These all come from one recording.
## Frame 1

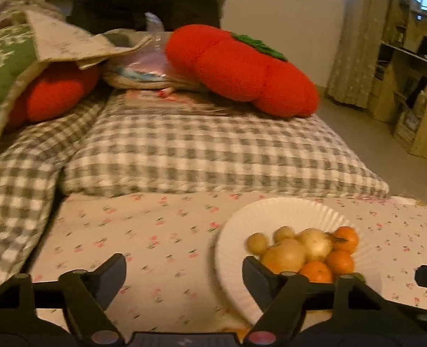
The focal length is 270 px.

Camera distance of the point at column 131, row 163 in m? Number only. 0.381
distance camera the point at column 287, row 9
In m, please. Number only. 1.866
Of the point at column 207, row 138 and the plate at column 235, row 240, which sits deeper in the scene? point at column 207, row 138
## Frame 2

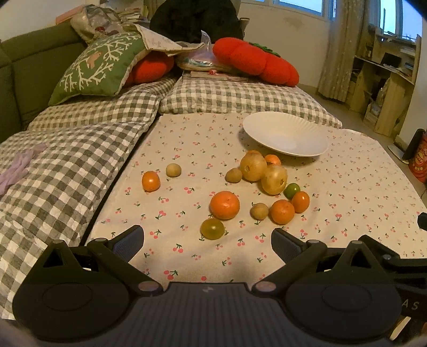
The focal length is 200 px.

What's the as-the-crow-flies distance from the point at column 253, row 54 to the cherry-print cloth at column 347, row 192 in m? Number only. 0.533
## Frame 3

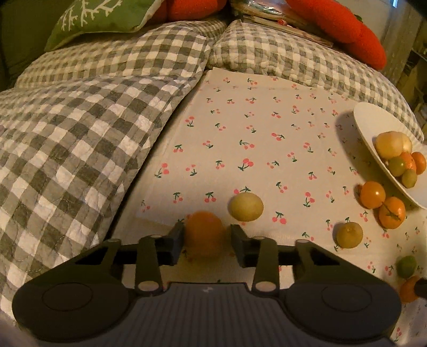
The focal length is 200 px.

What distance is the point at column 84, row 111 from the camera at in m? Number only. 0.160
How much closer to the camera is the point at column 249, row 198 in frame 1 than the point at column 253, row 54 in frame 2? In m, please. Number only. 0.167
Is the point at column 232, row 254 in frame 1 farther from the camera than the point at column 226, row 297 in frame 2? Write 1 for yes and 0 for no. 1
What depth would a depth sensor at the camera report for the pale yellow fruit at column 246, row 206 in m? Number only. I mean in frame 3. 0.159
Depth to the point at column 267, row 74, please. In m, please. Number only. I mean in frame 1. 0.476
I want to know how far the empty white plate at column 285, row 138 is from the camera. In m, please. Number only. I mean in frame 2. 0.466
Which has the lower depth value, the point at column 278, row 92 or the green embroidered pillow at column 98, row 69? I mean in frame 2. green embroidered pillow at column 98, row 69
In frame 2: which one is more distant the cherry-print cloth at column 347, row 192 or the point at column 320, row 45 point at column 320, row 45
